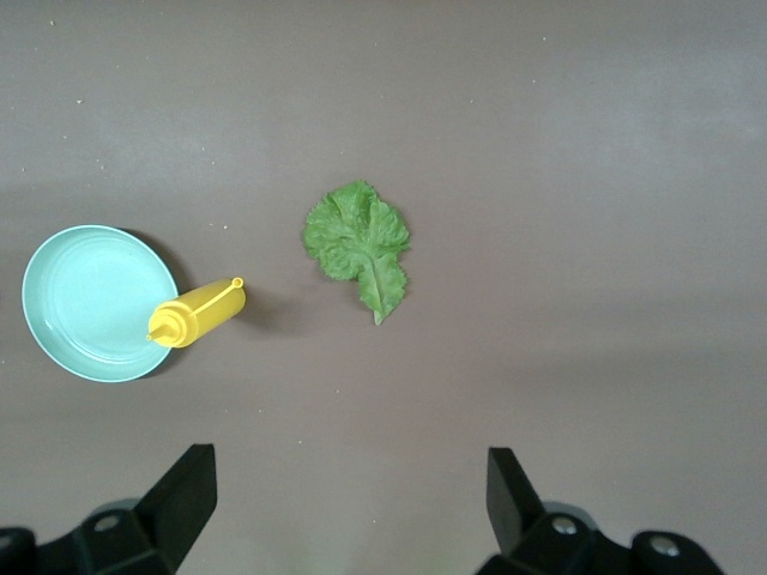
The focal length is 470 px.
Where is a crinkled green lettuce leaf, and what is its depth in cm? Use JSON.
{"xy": [357, 248], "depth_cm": 54.9}
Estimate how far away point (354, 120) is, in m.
0.538
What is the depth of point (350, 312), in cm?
57.9
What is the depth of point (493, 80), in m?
0.524
